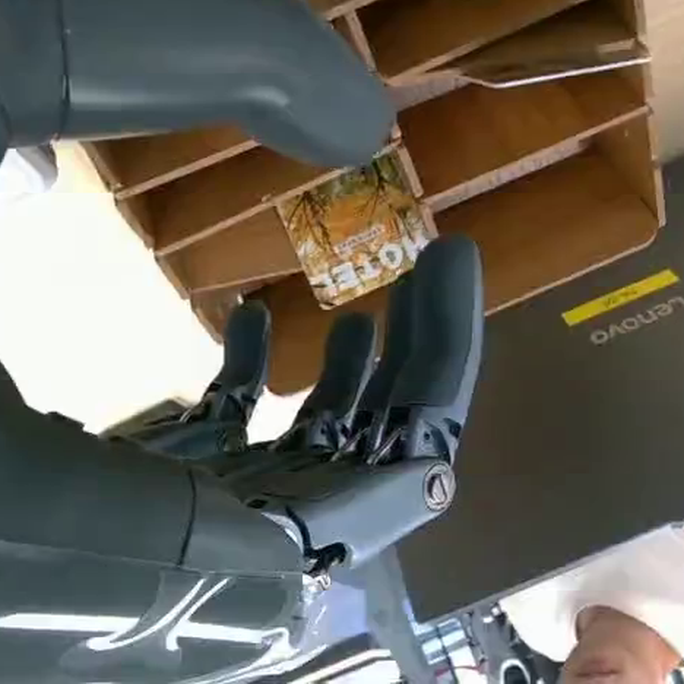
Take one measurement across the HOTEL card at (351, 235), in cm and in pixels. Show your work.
Real size ~ 5.7 cm
Edges: (298, 260), (420, 203)
Size in pixels = sqrt((420 - 298)**2 + (260 - 203)**2) = 135 px
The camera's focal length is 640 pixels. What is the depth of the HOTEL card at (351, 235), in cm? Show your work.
Distance = focal length * real size / size in pixels = 640 * 5.7 / 135 = 27.0 cm
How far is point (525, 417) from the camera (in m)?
0.353
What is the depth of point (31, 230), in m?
0.333
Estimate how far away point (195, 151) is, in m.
0.229
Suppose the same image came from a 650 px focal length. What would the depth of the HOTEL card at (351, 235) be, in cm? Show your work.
Distance = focal length * real size / size in pixels = 650 * 5.7 / 135 = 27.4 cm
